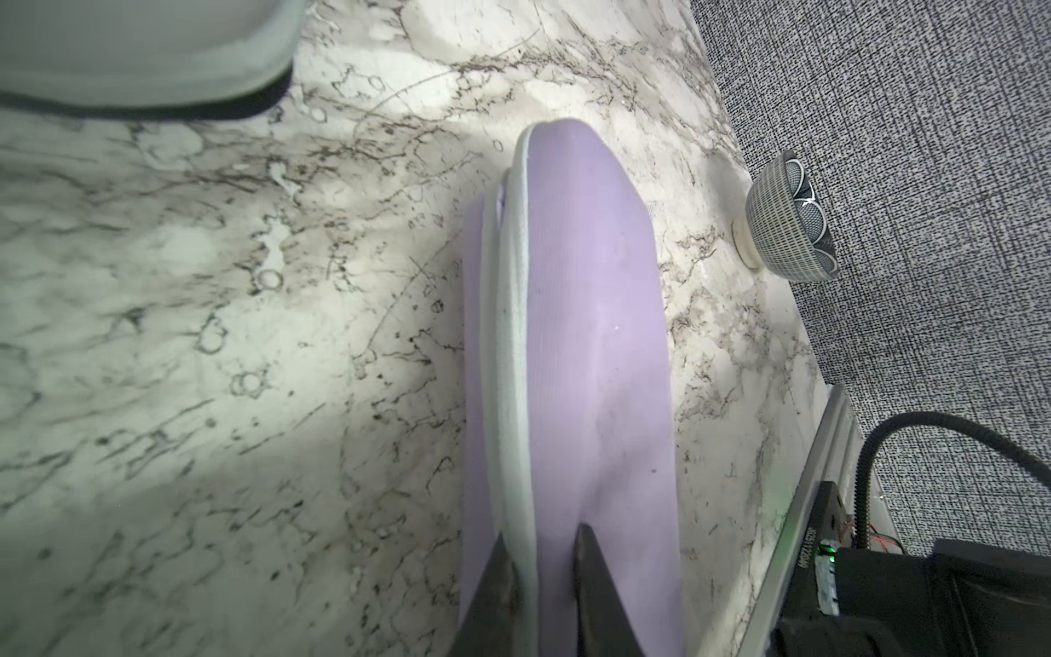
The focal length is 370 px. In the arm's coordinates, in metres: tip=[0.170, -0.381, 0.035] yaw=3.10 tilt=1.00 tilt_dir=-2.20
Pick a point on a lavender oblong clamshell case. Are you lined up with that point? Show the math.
Lavender oblong clamshell case: at (592, 341)
Going straight down, the gripper lands at: (537, 543)
Offset right in the picture: about 0.010 m
Offset up in the picture: about 0.049 m
Picture right, in the arm's axes = (cos(yaw), sin(yaw)) = (cos(3.10), sin(3.10)) = (-0.999, 0.042)
Picture up, in the arm's axes = (-sin(yaw), cos(yaw)) = (-0.042, -0.999)
Move = offset right * picture right + offset up * picture up = 0.010 * (-0.999, 0.042) + 0.049 * (-0.042, -0.999) = (-0.012, -0.049) m
New position = tip + move = (0.170, -0.381) + (-0.012, -0.049) = (0.158, -0.430) m
Length of the move = sqrt((-0.012)^2 + (-0.049)^2) = 0.050 m
Lined up (within 0.02 m)? 0.050 >= 0.02, so no
